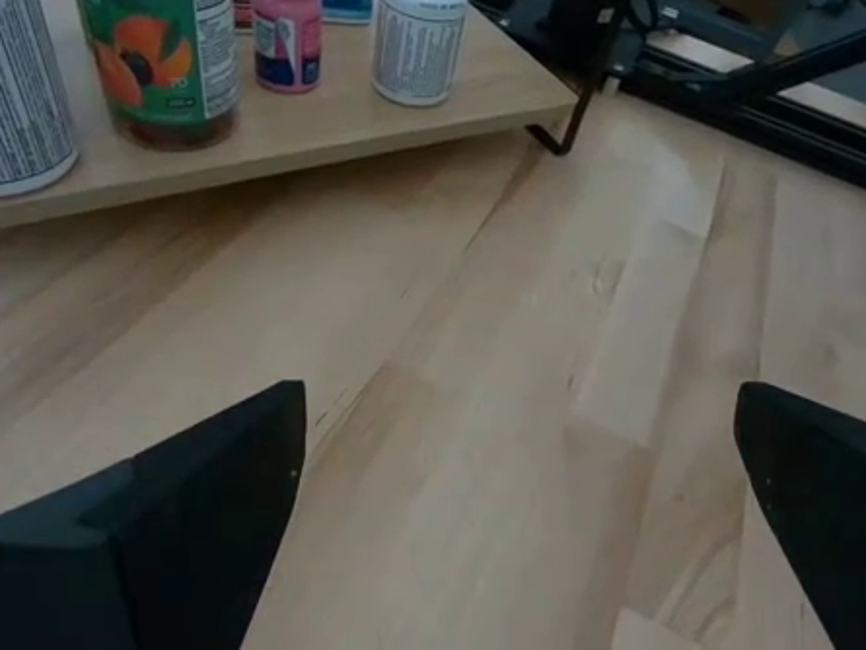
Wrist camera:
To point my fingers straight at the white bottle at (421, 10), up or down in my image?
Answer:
Up
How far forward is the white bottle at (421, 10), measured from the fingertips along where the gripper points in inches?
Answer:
11.3 in
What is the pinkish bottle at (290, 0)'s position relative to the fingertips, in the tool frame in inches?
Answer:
Left: 4.3 in, up: 3.7 in, forward: 10.6 in
